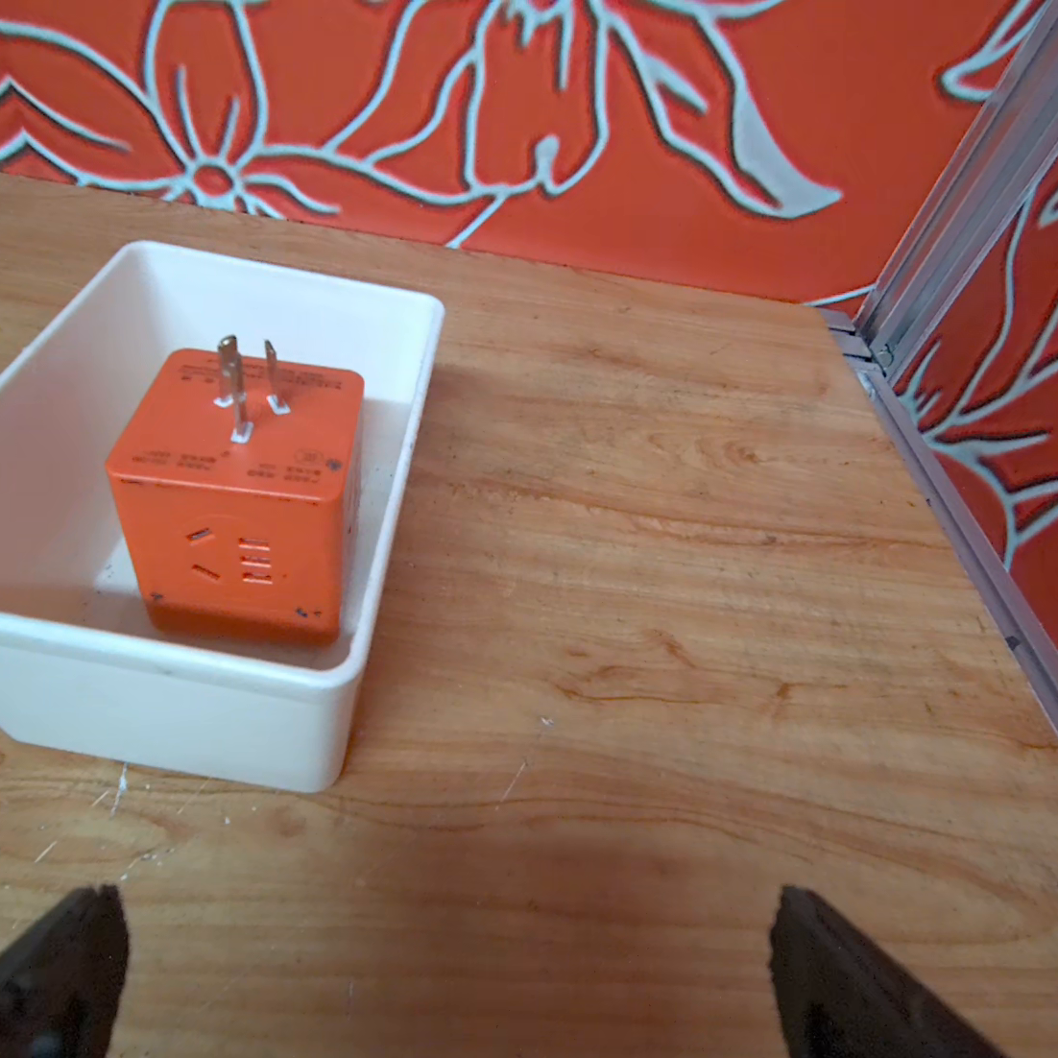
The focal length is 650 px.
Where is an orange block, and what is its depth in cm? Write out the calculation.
Location: (237, 517)
Edges: (111, 481), (355, 512)
Apparent span = sqrt((355 - 111)^2 + (512 - 481)^2) = 246 px
Real span ≈ 6.0 cm
Depth = focal length * real span / apparent span = 650 * 6.0 / 246 = 15.9 cm
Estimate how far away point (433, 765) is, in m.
0.194
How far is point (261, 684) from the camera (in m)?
0.126
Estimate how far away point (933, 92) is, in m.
0.374
